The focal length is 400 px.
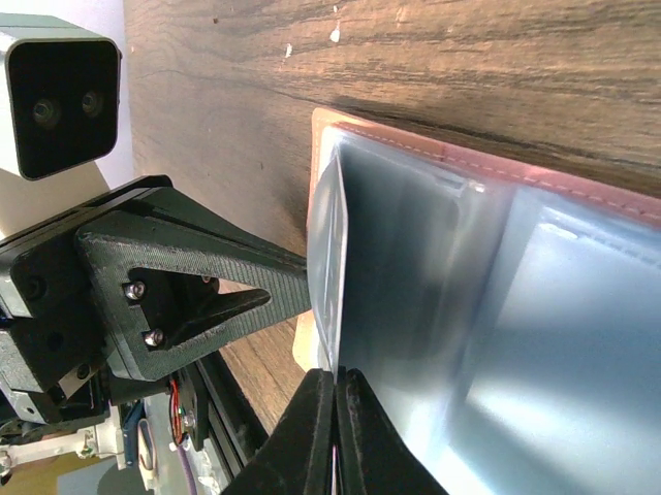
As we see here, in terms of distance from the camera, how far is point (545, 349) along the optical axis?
71 millimetres

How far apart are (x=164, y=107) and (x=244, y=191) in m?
0.194

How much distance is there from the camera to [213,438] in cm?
32.8

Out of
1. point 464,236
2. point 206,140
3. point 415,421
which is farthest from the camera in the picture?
point 206,140

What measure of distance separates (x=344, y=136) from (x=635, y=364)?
8.5 cm

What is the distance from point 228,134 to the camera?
0.224 meters

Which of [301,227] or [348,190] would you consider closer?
[348,190]

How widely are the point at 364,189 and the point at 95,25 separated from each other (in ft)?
1.927

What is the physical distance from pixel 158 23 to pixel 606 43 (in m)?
0.368

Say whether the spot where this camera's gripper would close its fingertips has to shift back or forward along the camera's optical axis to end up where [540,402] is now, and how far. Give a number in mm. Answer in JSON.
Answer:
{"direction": "back", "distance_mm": 22}

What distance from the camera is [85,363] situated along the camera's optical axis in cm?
15.0

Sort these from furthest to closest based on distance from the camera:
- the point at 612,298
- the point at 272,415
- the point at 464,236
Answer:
the point at 272,415, the point at 464,236, the point at 612,298

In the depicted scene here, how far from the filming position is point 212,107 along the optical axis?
0.797 feet

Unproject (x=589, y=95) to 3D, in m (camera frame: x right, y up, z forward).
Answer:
(0.046, 0.027, 0.070)

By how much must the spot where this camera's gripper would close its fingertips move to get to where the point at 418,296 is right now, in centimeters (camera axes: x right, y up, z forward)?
(2.0, 2.3, 0.1)

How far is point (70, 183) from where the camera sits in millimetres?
160

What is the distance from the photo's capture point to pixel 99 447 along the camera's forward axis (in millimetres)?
1189

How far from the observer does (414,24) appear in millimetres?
102

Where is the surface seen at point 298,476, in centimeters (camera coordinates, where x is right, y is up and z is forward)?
(-0.4, -3.1, 5.3)

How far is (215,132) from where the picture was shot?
0.242m

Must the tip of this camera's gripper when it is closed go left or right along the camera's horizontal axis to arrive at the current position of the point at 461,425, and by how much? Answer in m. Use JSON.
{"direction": "right", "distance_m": 0.028}

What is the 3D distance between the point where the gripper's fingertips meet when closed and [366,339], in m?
0.025

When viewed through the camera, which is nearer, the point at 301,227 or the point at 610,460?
the point at 610,460

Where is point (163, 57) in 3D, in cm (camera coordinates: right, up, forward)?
(-13.8, 16.0, 33.5)

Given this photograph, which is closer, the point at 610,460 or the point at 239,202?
the point at 610,460

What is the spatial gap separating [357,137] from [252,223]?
11.1 centimetres

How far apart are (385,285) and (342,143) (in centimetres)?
4.2
